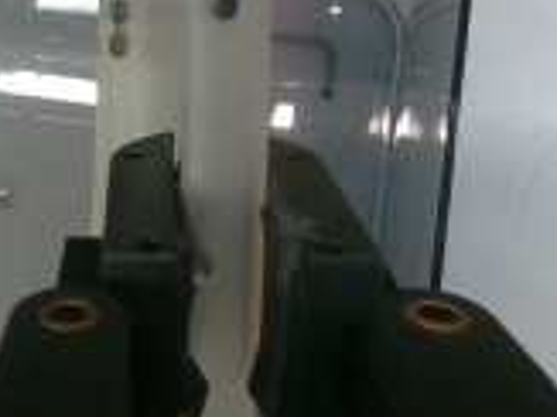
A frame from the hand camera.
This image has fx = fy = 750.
What depth would a depth sensor at the camera report for point (538, 377)? In centimetres, please. Answer in a sentence.
In this image, the depth of point (538, 377) is roughly 7.1 cm.
Which of point (545, 66) and point (257, 203) is at the front, depth-wise? Answer in a sentence.
Looking at point (545, 66) and point (257, 203), what sits nearer the lens is point (257, 203).
how far away is point (319, 49) from the camera in this shot
In centimetres, please. Answer in a sentence.
From the viewpoint of this photo, point (319, 49) is 22.7 cm away.
Can you tell me which is farther away, point (199, 32) or point (25, 169)? Answer in a sentence.
Of point (199, 32) and point (25, 169), the one farther from the camera is point (25, 169).
How far from the camera would you say point (227, 97) is? In centimetres, please. Answer in a sentence.
Seen from the camera, point (227, 97) lies at a depth of 8.7 cm.
